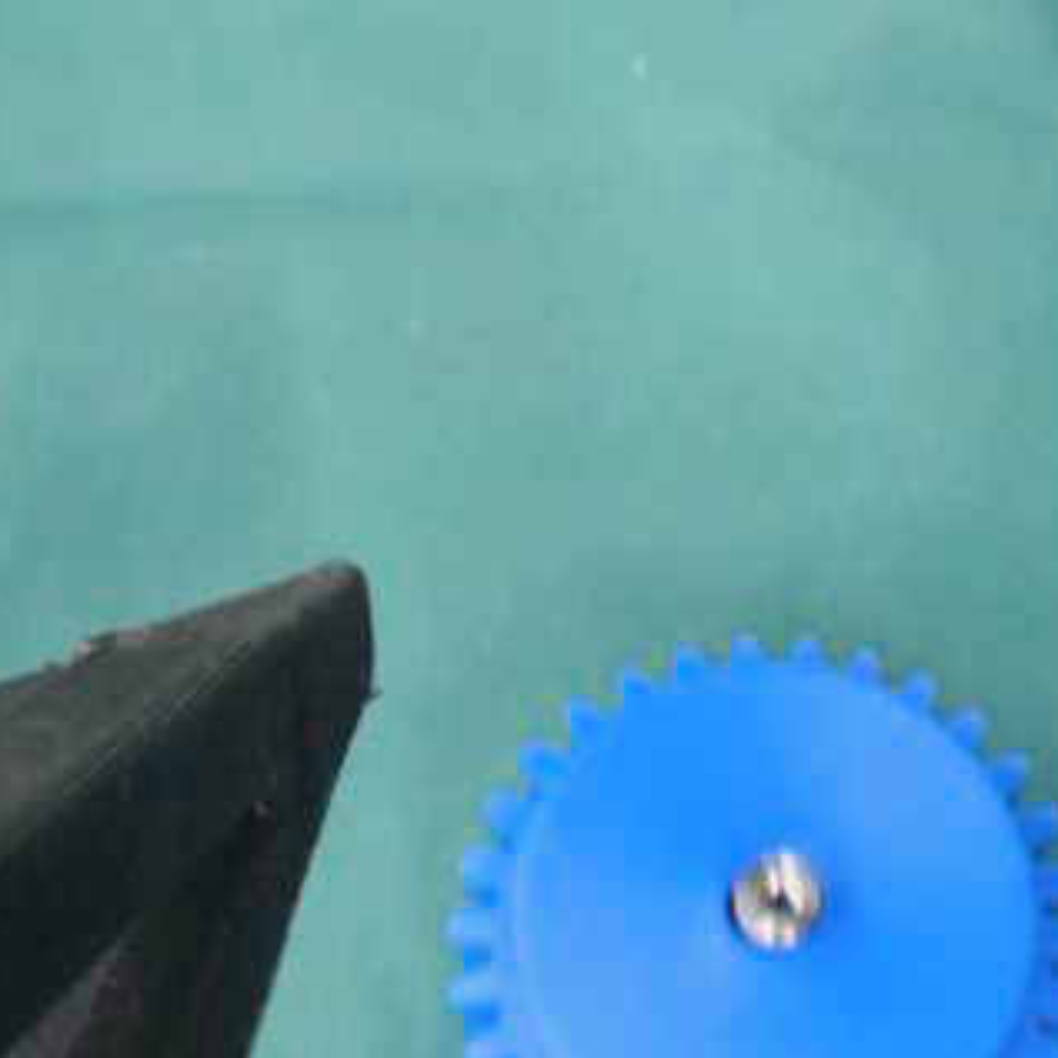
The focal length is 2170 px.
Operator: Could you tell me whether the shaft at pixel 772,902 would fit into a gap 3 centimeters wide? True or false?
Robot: true
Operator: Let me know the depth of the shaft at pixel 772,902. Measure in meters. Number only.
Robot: 0.291
